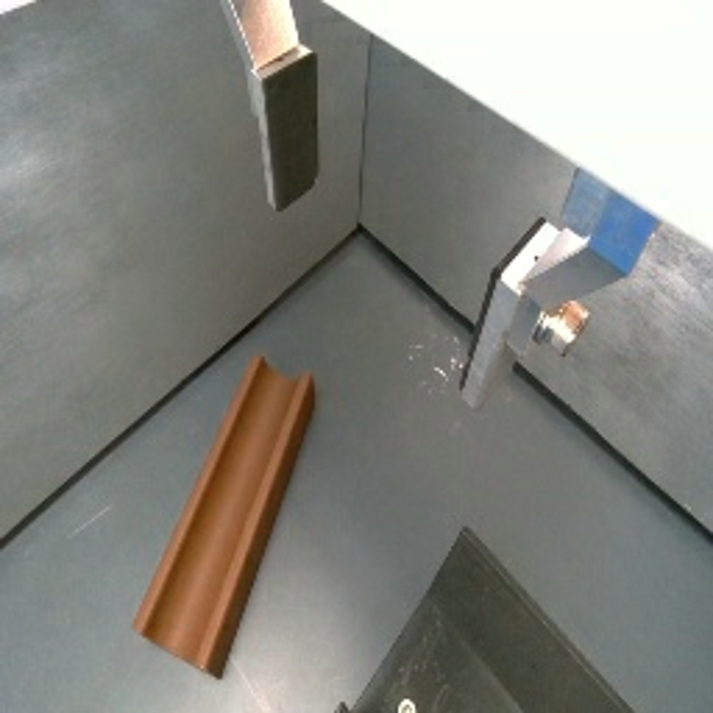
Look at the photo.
The image puts point (x=525, y=655) at a depth of 23.2 centimeters.
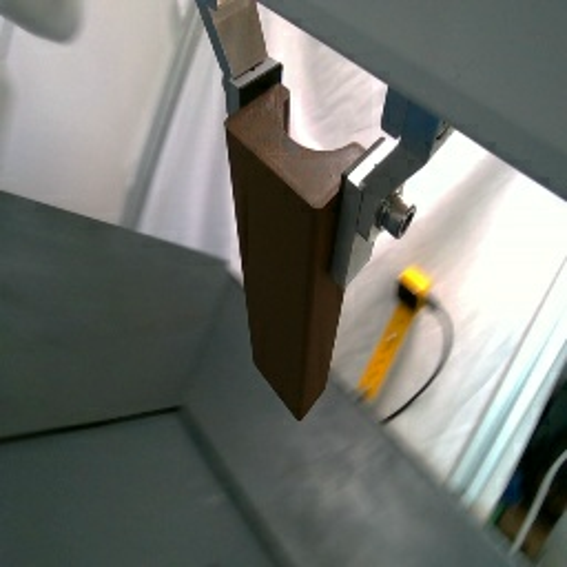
The image puts point (x=437, y=304) at a depth of 58.4 centimeters.
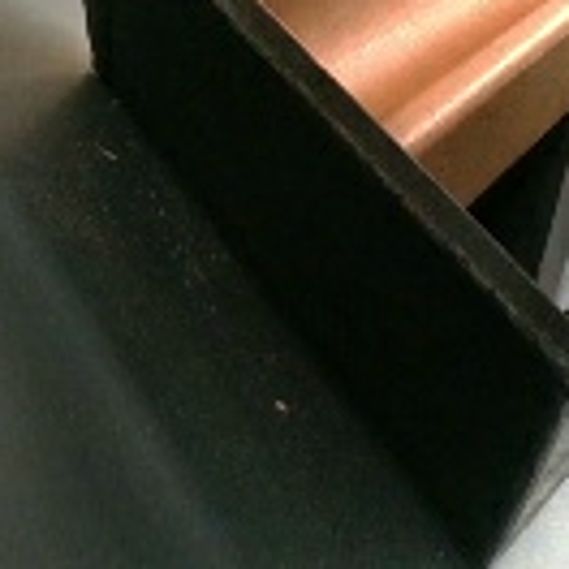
The image puts point (x=553, y=463) at a depth of 13.1 centimeters.
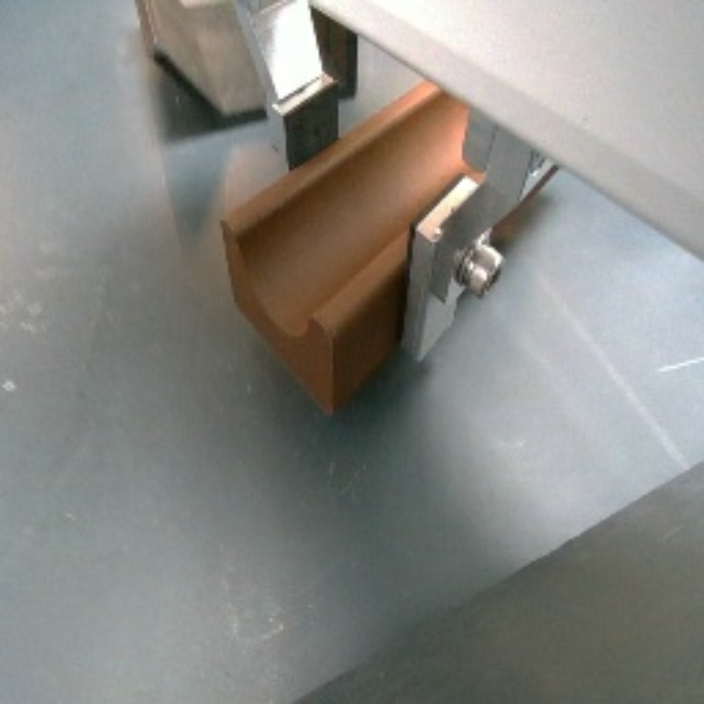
The image puts point (x=683, y=444) at a depth of 14.1 centimeters.
